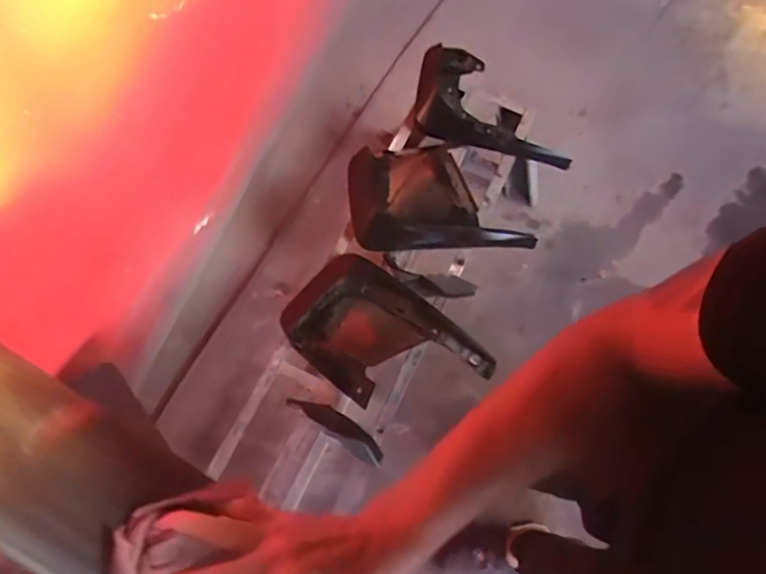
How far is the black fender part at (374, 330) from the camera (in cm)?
109.2
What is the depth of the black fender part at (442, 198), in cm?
116.8
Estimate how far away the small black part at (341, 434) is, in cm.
105.9
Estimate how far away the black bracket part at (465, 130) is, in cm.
125.3
